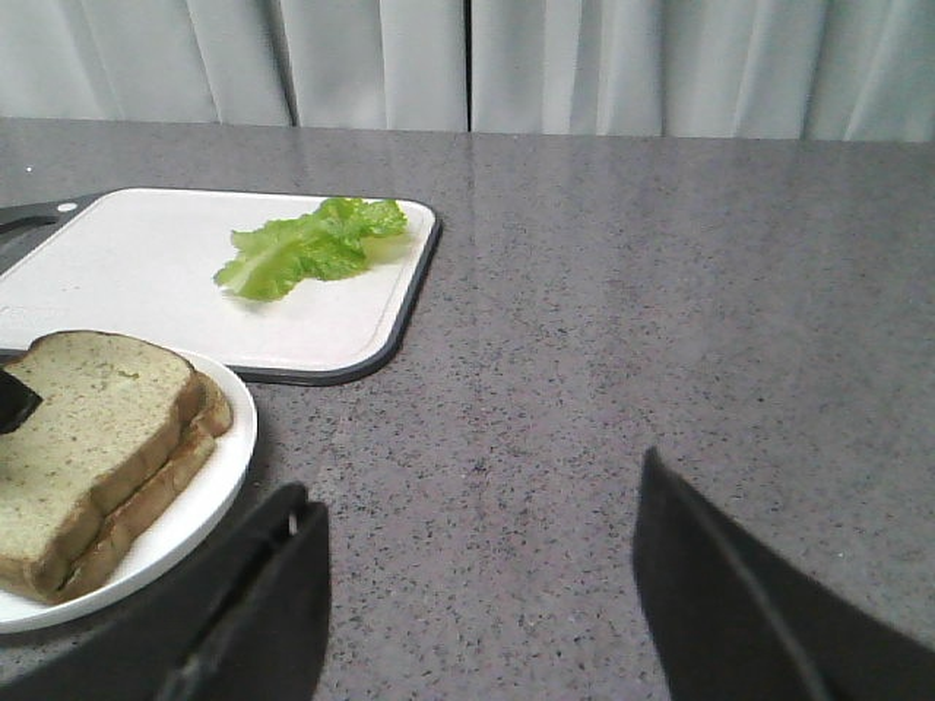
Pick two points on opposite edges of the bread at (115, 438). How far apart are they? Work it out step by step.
Physical size ≈ 11.4 cm
Edge pixels: (115, 335), (115, 567)
Size in pixels = 567 − 335 = 232 px
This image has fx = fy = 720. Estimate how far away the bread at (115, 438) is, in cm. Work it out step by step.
Depth = focal length × physical size / size in pixels = 720 × 11.4 / 232 = 35.4 cm
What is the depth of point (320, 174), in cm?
69.0
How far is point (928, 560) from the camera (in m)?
0.324
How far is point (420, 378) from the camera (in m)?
0.436
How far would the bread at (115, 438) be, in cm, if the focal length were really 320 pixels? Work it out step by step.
Depth = focal length × physical size / size in pixels = 320 × 11.4 / 232 = 15.7 cm
